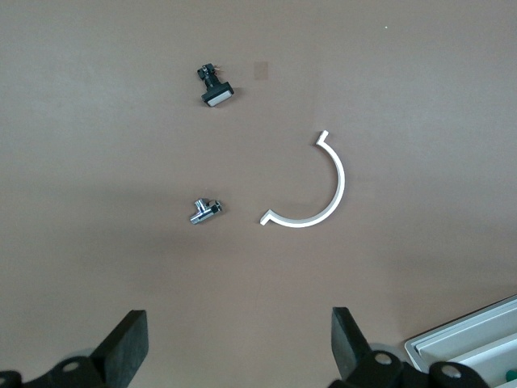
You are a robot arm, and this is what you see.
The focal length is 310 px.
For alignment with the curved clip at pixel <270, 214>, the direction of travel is right.
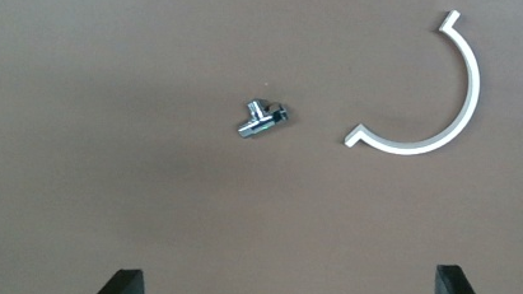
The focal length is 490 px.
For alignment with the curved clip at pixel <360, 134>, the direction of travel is right.
